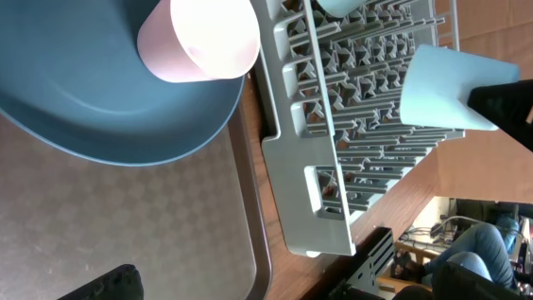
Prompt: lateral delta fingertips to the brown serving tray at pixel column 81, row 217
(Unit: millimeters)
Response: Left by 158 mm.

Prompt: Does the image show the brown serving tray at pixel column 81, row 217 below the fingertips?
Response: No.

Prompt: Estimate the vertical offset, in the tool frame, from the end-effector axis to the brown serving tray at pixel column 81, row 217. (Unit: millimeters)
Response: Down by 65 mm.

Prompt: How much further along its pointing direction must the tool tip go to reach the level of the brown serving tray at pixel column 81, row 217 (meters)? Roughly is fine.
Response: 0.13 m.

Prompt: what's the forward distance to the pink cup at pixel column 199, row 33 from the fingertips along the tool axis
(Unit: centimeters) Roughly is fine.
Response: 16 cm.

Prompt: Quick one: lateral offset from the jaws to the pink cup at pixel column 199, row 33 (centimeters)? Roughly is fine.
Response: Left by 6 cm.

